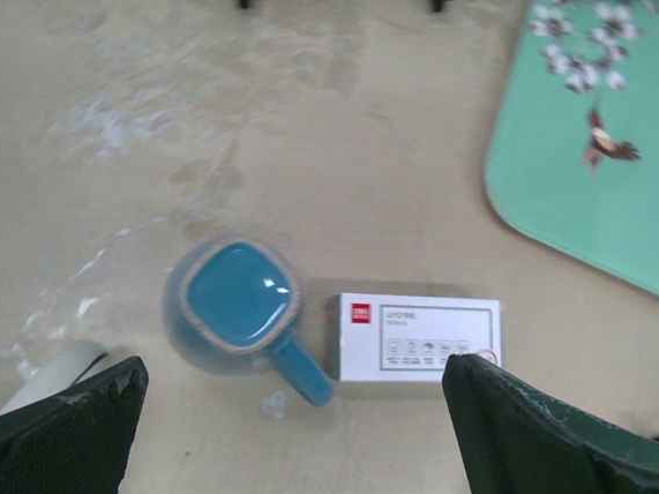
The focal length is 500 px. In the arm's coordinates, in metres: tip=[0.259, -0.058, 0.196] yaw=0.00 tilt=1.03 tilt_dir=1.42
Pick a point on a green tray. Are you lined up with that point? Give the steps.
Green tray: pixel (649, 164)
Where the gripper would land, going straight down: (250, 369)
Offset right in the picture ≈ 0.332 m
Offset up in the picture ≈ 0.174 m
Picture right, in the arm's axes = (cos(yaw), sin(yaw)) = (cos(0.00), sin(0.00)) = (1.000, 0.000)
Picture up, in the arm's axes = (-sin(yaw), cos(yaw)) = (0.000, 1.000)
Move = offset right × picture right + offset up × picture up = 0.332 × (1.000, 0.000) + 0.174 × (0.000, 1.000) = (0.332, 0.174) m
New position = tip + move = (0.259, -0.058) + (0.332, 0.174) = (0.591, 0.116) m
Length of the move = √(0.332² + 0.174²) = 0.375 m
Lined up (within 0.02 m)? 0.375 ≥ 0.02, so no
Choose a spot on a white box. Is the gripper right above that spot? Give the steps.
White box: pixel (397, 334)
Where the gripper would land, going straight down: (250, 369)
Offset right in the picture ≈ 0.088 m
Offset up in the picture ≈ 0.023 m
Picture right, in the arm's axes = (cos(yaw), sin(yaw)) = (cos(0.00), sin(0.00)) = (1.000, 0.000)
Picture up, in the arm's axes = (-sin(yaw), cos(yaw)) = (0.000, 1.000)
Move = offset right × picture right + offset up × picture up = 0.088 × (1.000, 0.000) + 0.023 × (0.000, 1.000) = (0.088, 0.023) m
New position = tip + move = (0.259, -0.058) + (0.088, 0.023) = (0.347, -0.035) m
Length of the move = √(0.088² + 0.023²) = 0.091 m
Lined up (within 0.02 m)? 0.091 ≥ 0.02, so no
